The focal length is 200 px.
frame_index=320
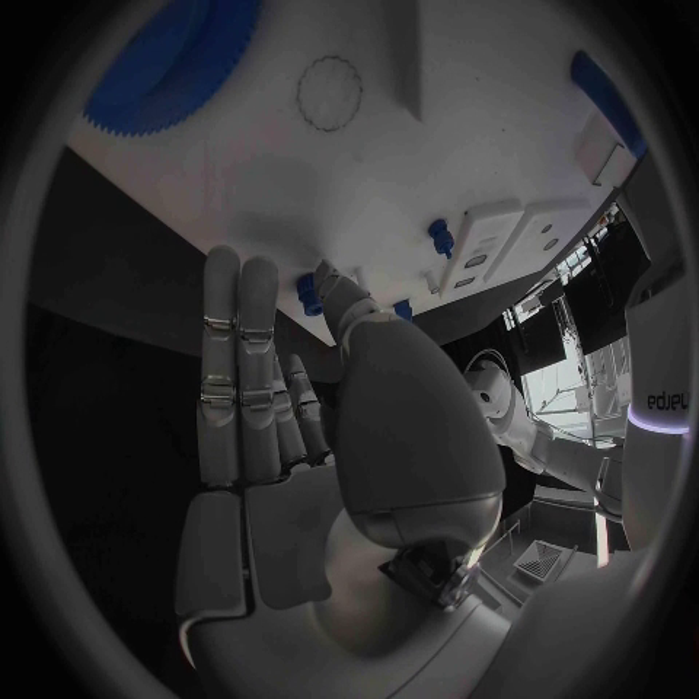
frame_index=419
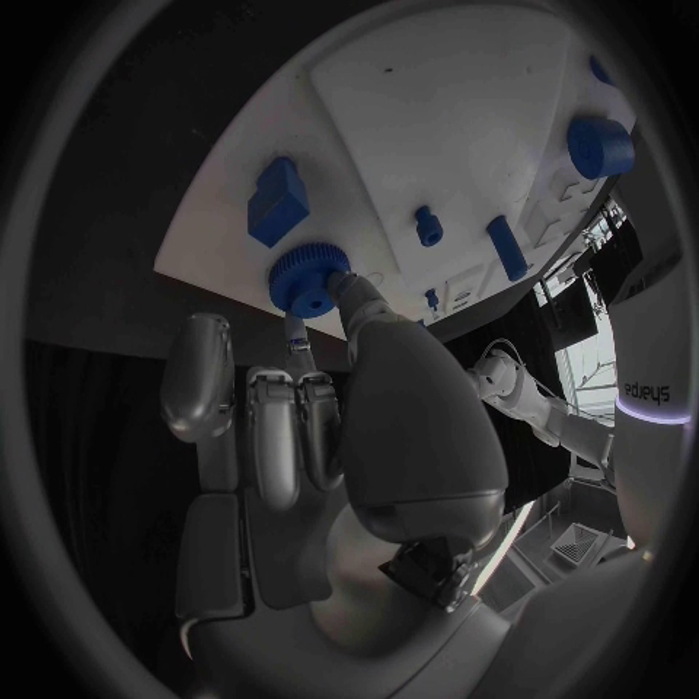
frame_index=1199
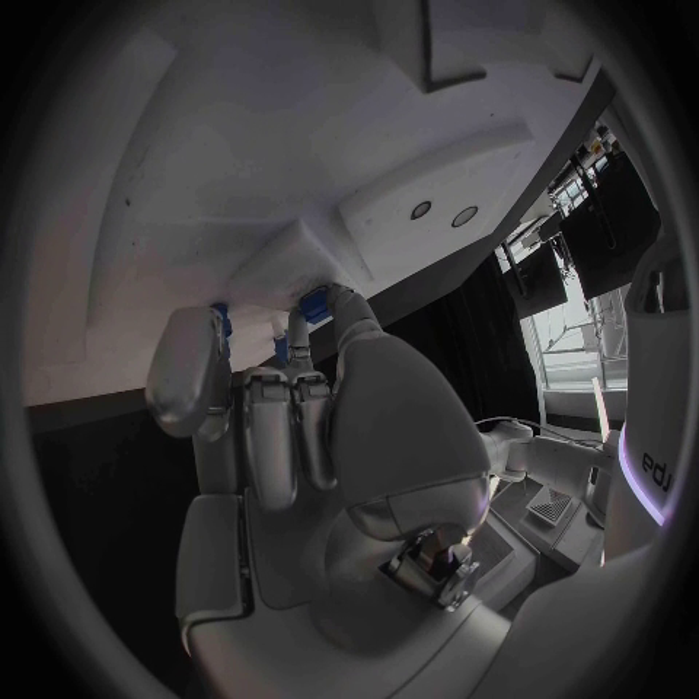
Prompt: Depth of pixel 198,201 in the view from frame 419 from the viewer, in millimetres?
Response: about 64 millimetres

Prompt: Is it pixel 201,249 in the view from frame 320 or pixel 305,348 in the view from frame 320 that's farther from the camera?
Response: pixel 305,348 in the view from frame 320

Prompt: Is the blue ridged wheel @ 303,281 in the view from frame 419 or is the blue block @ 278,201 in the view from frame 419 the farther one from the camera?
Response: the blue ridged wheel

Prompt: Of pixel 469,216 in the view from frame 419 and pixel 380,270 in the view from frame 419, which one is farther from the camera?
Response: pixel 380,270 in the view from frame 419

